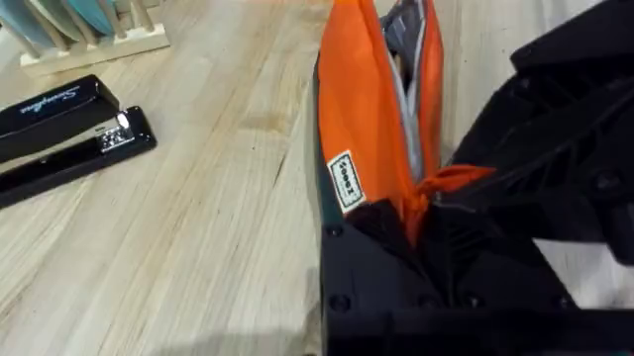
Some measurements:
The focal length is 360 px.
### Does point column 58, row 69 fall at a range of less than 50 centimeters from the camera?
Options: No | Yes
Yes

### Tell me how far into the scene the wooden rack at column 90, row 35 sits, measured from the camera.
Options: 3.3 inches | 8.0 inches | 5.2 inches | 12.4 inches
12.4 inches

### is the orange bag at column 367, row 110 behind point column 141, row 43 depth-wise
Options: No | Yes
No

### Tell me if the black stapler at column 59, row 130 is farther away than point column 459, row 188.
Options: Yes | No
Yes

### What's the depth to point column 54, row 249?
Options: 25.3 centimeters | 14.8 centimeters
25.3 centimeters

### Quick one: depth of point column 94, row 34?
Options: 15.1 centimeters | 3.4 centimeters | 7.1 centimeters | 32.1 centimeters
32.1 centimeters

